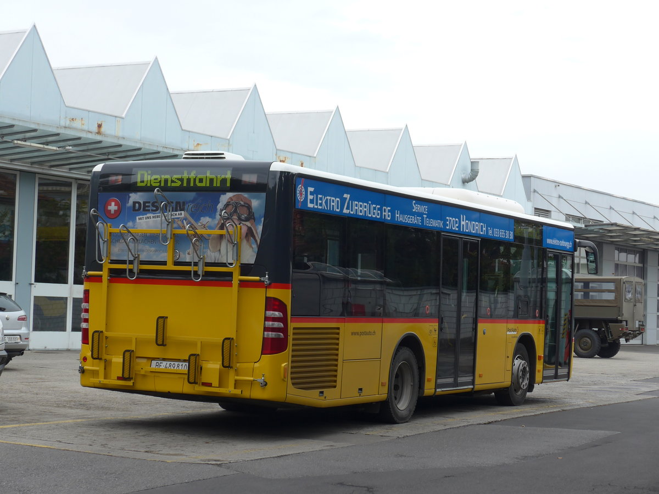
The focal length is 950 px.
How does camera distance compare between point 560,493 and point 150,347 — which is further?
point 150,347

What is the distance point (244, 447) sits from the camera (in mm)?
9445

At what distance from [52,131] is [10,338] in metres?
5.30

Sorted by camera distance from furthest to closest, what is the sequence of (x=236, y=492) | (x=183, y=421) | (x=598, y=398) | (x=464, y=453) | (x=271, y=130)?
(x=271, y=130)
(x=598, y=398)
(x=183, y=421)
(x=464, y=453)
(x=236, y=492)

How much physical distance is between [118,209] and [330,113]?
2286cm

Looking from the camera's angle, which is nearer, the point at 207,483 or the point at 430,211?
the point at 207,483

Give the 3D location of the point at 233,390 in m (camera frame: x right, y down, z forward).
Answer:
(-0.96, 1.44, 9.57)

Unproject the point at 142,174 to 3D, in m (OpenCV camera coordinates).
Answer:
(-2.04, -0.79, 10.41)

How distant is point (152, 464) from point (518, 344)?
8.36 meters

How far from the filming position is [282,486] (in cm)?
739

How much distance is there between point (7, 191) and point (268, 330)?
16.1m

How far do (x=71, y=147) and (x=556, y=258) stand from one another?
12.3 meters

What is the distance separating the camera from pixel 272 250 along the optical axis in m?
9.64

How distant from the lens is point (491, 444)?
33.9 ft

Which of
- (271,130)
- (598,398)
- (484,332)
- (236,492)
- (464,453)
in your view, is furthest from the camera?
(271,130)

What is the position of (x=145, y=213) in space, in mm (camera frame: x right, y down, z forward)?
(-1992, -359, 10305)

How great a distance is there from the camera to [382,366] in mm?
11289

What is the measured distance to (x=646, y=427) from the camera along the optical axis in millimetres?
12578

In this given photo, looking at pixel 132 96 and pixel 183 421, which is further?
pixel 132 96

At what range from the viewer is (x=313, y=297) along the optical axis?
1010 cm

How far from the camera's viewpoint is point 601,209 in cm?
5097

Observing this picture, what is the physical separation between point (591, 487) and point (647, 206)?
168ft

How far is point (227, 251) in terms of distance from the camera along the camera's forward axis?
9.83 meters
